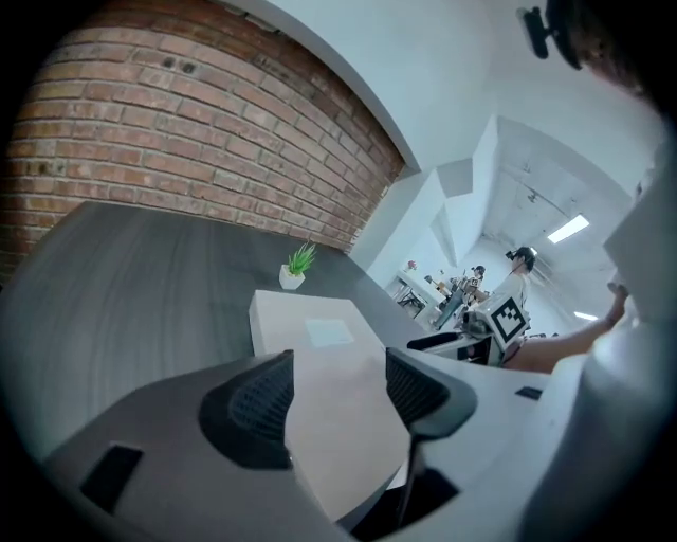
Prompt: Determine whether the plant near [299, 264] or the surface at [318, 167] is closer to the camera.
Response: The plant near [299, 264].

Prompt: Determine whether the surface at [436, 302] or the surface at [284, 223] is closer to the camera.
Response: The surface at [284, 223].

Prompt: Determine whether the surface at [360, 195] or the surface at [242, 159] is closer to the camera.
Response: The surface at [242, 159].

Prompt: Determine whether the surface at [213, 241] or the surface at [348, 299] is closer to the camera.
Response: The surface at [213, 241].

